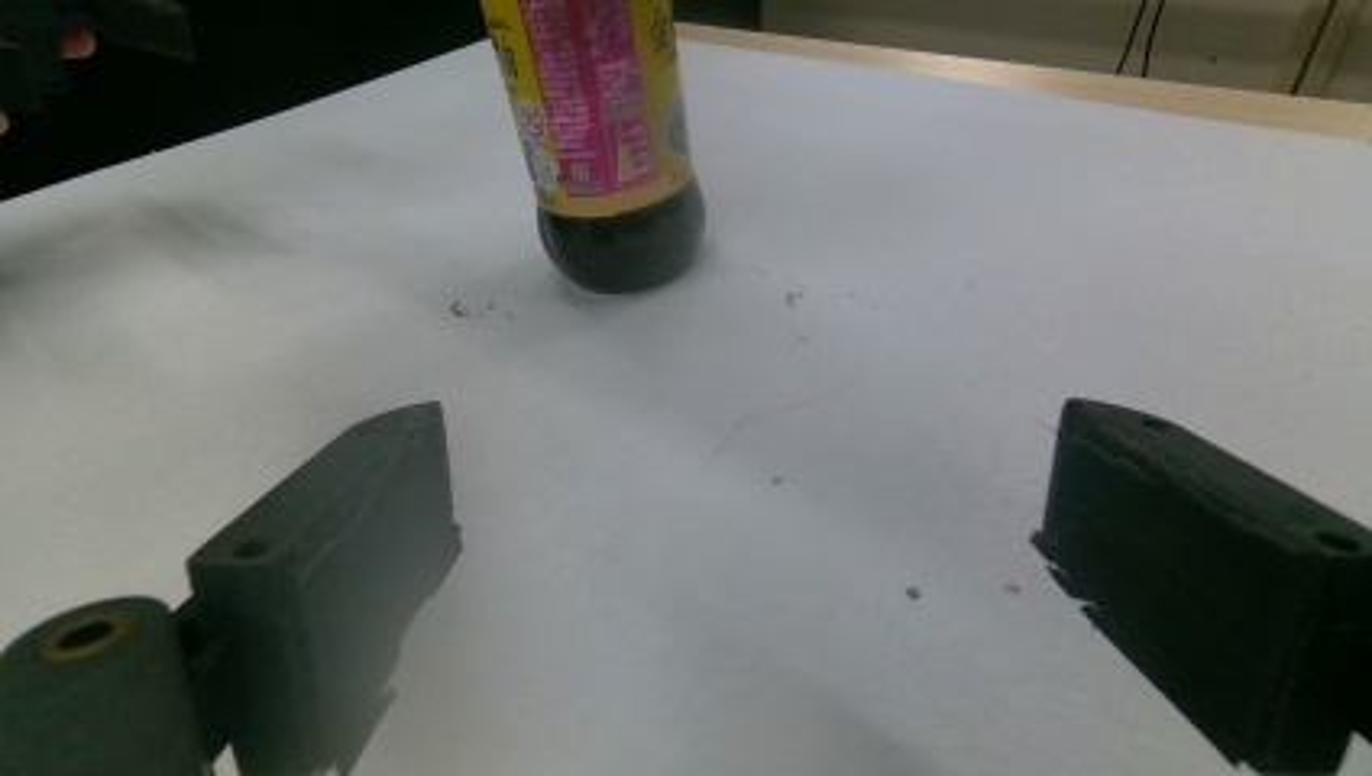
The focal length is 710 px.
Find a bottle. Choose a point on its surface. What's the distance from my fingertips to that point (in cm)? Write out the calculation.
Where the fingertips would meet: pixel (740, 428), depth ≈ 11.2 cm
Bottle: pixel (584, 50), depth ≈ 21.1 cm
Ahead = object depth - fingertip depth = 21.1 - 11.2 = 9.9 cm
Right of the fingertips ≈ -3.9 cm
Down from the fingertips ≈ -10.8 cm
Total distance = sqrt(ahead^2 + right^2 + down^2) = sqrt(9.9^2 + (-3.9)^2 + (-10.8)^2) = 15.2 cm
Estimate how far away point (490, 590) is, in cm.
17.6
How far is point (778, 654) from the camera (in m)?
0.153
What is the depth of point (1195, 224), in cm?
25.7
